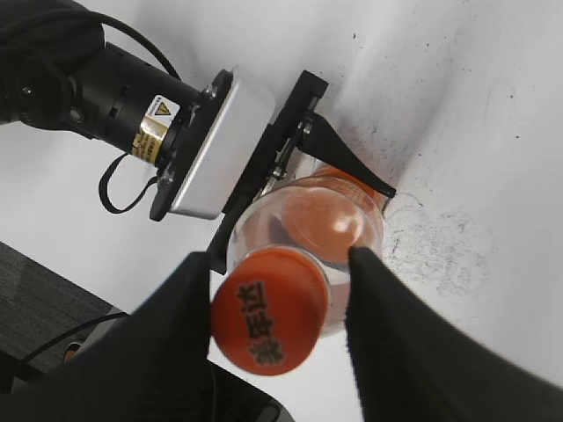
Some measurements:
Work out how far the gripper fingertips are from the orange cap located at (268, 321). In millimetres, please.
21 millimetres
